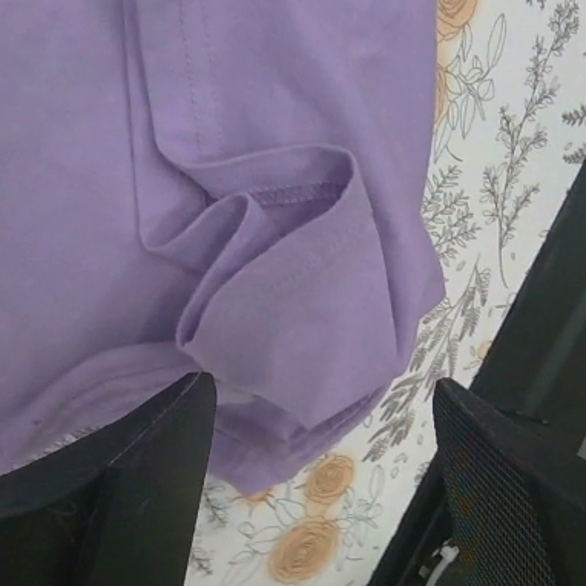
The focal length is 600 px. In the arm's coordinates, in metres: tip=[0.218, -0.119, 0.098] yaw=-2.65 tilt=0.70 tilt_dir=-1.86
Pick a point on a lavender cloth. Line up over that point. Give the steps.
Lavender cloth: pixel (137, 163)
Where the gripper would land: (254, 335)
Offset right in the image: about -0.019 m
Offset up in the image: about 0.047 m
Image right, in the arm's axes = (cos(yaw), sin(yaw)) = (cos(-2.65), sin(-2.65)) = (-0.882, -0.472)
Image up, in the arm's axes = (-sin(yaw), cos(yaw)) = (0.472, -0.882)
Move = offset right * image right + offset up * image up = -0.019 * (-0.882, -0.472) + 0.047 * (0.472, -0.882) = (0.039, -0.032) m
Target = tip + move = (0.218, -0.119) + (0.039, -0.032) = (0.257, -0.151) m
Length of the move = sqrt(0.039^2 + (-0.032)^2) = 0.050 m
Already lined up (within 0.02 m)? 0.050 >= 0.02, so no
